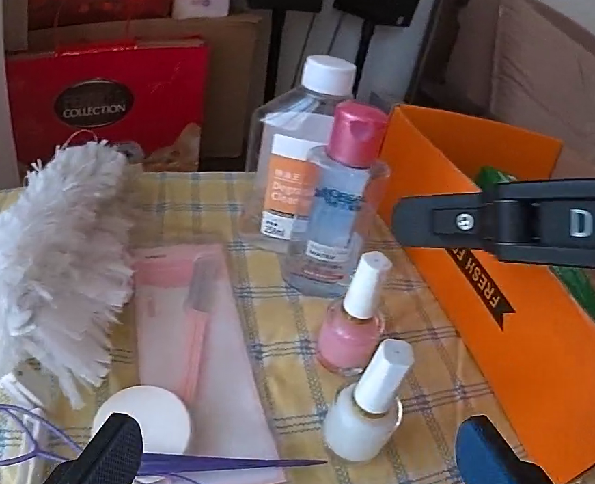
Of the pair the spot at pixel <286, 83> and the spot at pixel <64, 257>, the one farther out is the spot at pixel <286, 83>.
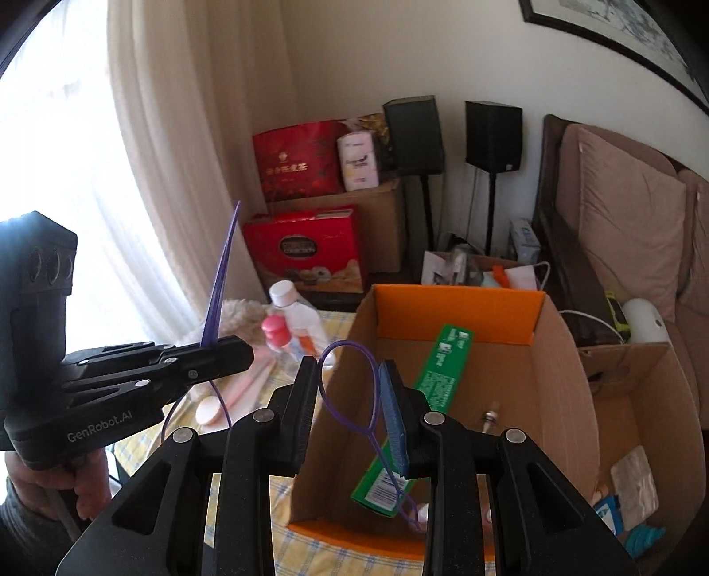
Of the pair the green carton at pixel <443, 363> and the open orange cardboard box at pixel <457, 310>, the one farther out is the open orange cardboard box.
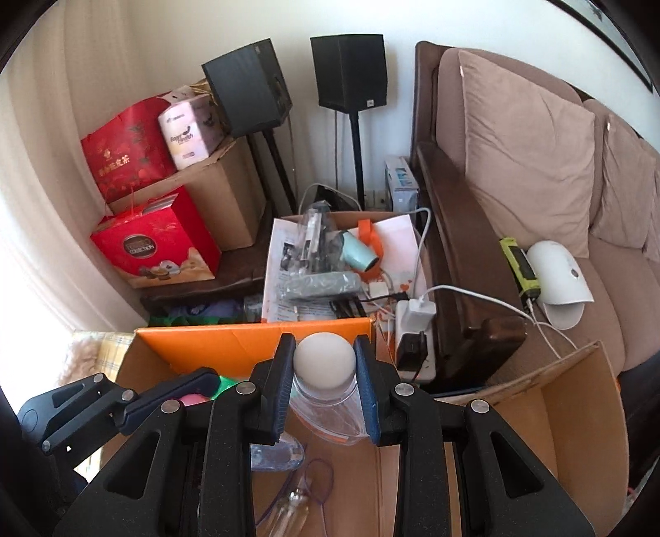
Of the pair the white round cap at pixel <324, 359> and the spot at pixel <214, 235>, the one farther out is the spot at pixel <214, 235>.
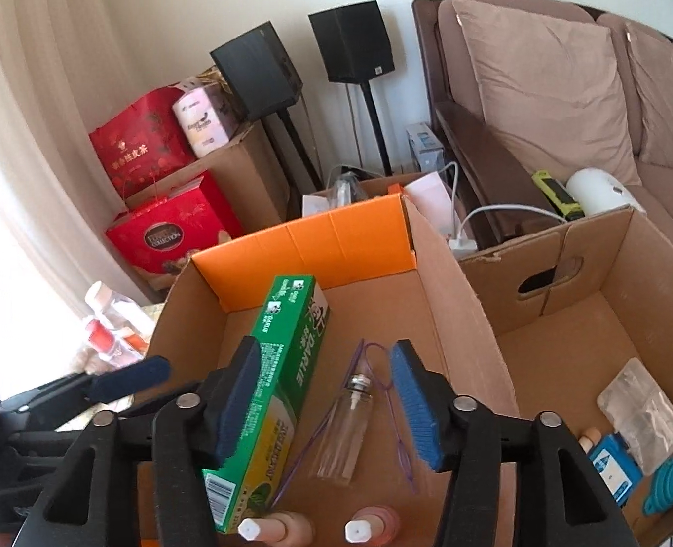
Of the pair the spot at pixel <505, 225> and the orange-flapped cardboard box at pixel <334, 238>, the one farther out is the spot at pixel <505, 225>.
